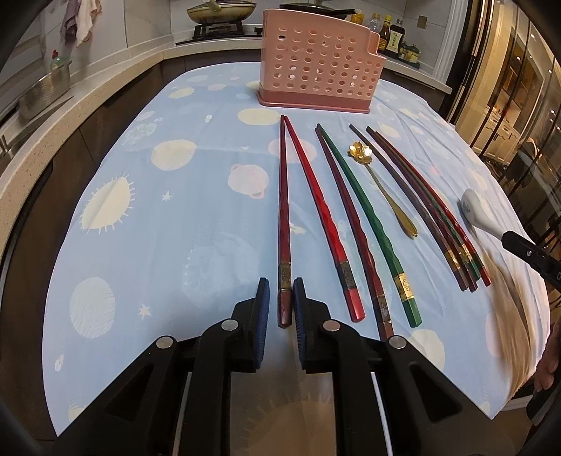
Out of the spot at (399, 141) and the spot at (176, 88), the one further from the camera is the spot at (176, 88).
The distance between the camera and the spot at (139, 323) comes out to 10.2 cm.
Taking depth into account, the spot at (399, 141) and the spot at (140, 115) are 38.6 cm apart.
